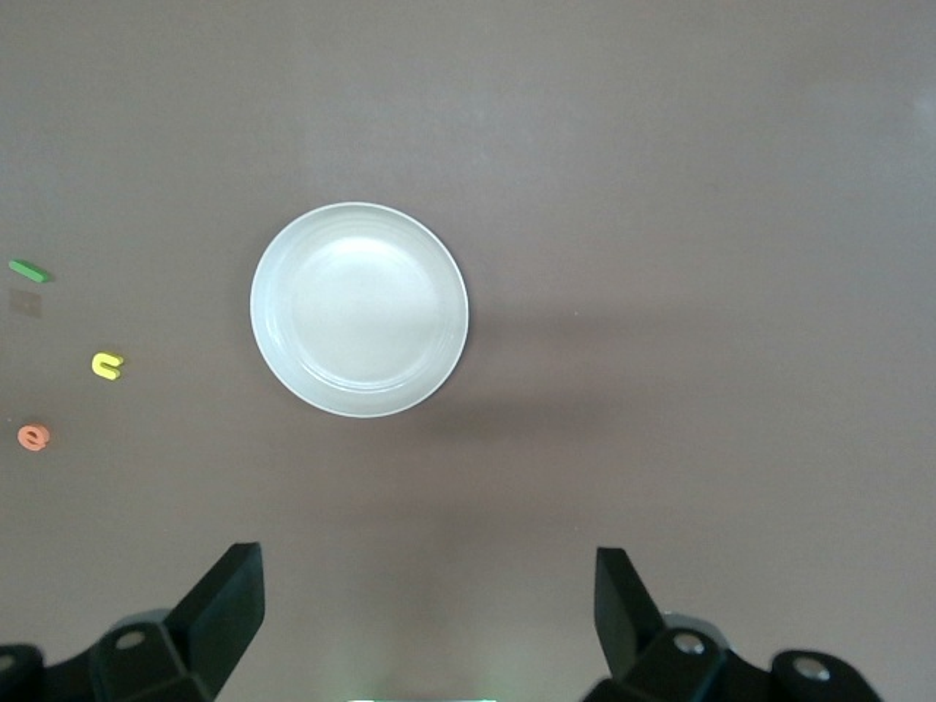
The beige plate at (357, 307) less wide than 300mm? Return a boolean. true
